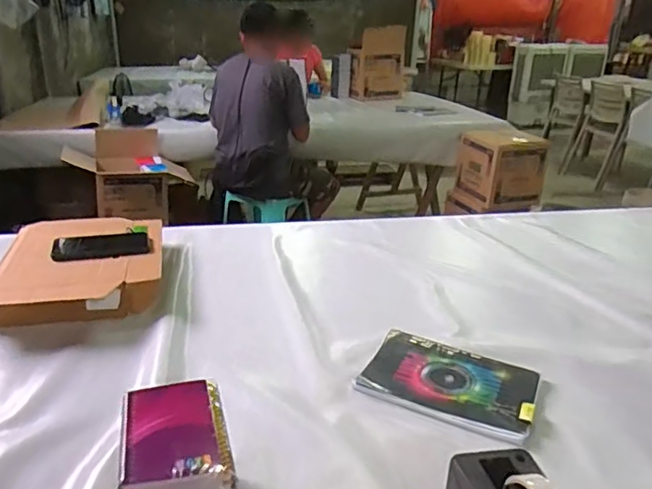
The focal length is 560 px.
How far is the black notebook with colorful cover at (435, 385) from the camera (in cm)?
77.3
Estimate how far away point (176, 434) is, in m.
0.521
